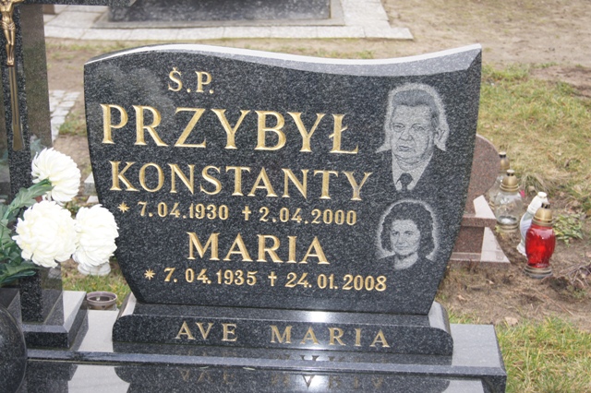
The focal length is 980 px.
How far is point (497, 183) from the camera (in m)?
3.788
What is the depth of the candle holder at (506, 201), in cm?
365.4
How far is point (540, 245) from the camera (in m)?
3.253
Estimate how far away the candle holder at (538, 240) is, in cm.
330.4
